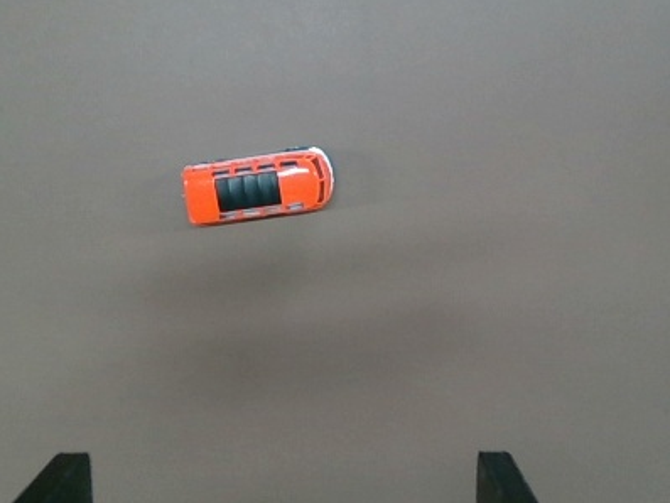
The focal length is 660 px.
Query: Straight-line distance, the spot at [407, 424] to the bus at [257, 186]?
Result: 26.8 centimeters.
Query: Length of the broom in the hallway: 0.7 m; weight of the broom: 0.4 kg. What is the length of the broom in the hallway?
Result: 0.7 m
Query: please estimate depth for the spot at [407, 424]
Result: 61.9 centimeters.
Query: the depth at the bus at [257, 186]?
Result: 51.9 centimeters.
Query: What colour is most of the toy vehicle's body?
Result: Most of its body is orange.
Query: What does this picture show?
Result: A small toy vehicle lies on a plain grey-brown surface, seen from above, with two dark gripper tips at the bottom edge.
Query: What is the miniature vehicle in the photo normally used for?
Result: Playing with
